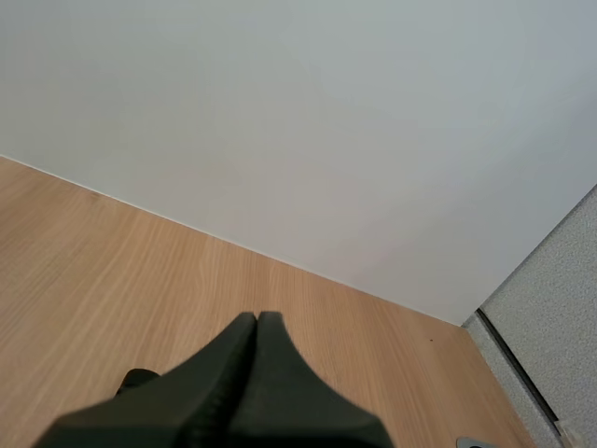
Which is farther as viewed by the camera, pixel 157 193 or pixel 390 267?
pixel 390 267

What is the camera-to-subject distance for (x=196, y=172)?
1.314 feet

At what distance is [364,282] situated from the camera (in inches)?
19.60

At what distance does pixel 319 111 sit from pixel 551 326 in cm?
37.4

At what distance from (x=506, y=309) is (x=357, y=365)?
0.841ft

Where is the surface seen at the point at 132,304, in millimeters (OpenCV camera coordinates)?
(-144, 66, 309)

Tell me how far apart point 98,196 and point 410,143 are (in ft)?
1.155

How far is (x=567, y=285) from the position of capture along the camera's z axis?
0.427 meters

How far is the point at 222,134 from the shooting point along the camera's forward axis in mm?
379

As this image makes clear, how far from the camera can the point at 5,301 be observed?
25.9cm

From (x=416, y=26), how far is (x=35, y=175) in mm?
414

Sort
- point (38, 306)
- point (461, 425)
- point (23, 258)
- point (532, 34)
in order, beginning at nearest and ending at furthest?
point (38, 306)
point (23, 258)
point (532, 34)
point (461, 425)

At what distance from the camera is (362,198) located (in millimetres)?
426

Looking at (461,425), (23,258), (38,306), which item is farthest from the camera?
(461,425)

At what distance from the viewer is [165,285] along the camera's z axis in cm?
34.5

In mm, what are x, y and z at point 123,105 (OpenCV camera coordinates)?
(-177, -122, 359)

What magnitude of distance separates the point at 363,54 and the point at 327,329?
0.287 meters

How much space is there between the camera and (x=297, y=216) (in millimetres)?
436

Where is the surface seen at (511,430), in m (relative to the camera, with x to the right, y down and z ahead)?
(0.241, 0.232, 0.408)

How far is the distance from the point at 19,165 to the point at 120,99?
13.9 cm

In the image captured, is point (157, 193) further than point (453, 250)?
No

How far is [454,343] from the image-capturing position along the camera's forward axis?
508mm
